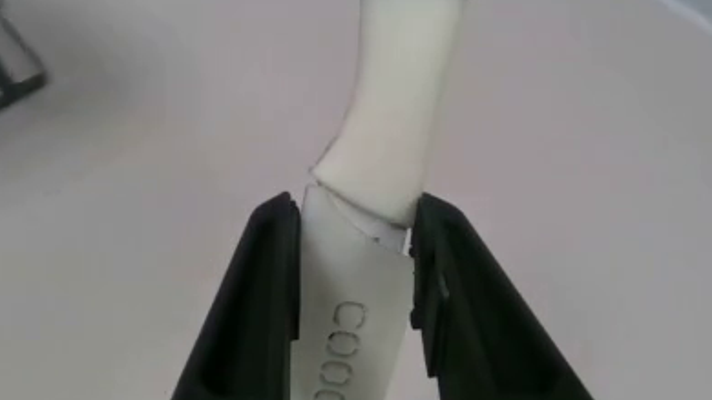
So which is further, pixel <479, 31> or pixel <33, 280>?

Pixel <479, 31>

So which is further, pixel <214, 234> or the knife at <393, 103>?

Pixel <214, 234>

So which is further, pixel <384, 170> or pixel <130, 157>?

Pixel <130, 157>

So which is further, pixel <28, 73> or pixel <347, 353>?

Pixel <28, 73>

Next, the distance between pixel <33, 280> and the knife at <393, 103>.

27.3 cm

how far apart pixel <214, 234> and pixel <28, 73>

16.2 cm

